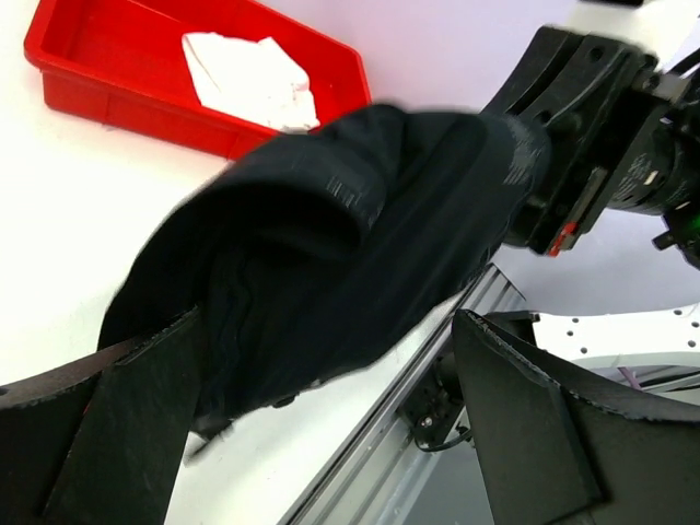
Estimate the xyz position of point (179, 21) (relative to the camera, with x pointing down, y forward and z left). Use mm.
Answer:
(-376, 652, 260)

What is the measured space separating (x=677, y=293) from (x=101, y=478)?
0.78 m

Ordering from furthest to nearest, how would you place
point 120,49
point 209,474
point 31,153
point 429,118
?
1. point 120,49
2. point 31,153
3. point 209,474
4. point 429,118

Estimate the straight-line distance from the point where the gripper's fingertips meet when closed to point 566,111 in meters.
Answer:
0.14

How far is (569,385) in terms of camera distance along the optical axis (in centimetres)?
8.1

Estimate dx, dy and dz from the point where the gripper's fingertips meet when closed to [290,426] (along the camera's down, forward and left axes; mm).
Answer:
(149, 293, 54)

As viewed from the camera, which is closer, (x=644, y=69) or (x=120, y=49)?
(x=644, y=69)

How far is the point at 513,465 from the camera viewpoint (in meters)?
0.10

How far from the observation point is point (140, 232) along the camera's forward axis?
1.501ft

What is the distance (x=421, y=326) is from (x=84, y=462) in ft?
1.86

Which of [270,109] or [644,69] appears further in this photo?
[270,109]

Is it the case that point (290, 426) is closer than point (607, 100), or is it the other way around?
point (607, 100)

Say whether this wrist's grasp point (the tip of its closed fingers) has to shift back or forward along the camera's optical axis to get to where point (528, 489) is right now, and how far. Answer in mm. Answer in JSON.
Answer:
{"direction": "back", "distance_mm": 61}

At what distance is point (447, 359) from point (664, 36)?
0.43 metres

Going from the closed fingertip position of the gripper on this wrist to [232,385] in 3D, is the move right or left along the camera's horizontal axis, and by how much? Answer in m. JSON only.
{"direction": "left", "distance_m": 0.033}

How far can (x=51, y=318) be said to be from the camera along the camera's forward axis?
1.223 feet

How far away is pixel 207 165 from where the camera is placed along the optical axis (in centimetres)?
55.0

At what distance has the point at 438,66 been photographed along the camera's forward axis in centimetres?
68.9

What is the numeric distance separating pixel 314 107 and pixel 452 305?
0.41 metres

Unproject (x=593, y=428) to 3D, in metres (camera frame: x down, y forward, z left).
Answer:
(0.025, 0.065, -0.037)

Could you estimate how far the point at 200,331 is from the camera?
0.14 meters

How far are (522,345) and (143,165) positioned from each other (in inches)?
19.82

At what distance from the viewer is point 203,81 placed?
0.60 m

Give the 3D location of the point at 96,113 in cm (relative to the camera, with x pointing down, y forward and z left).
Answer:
(-17.1, 47.6, 28.3)

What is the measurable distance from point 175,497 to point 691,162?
1.447ft

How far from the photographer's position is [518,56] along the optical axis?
2.030ft

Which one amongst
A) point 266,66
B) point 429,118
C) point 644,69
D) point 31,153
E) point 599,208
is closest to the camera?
point 429,118
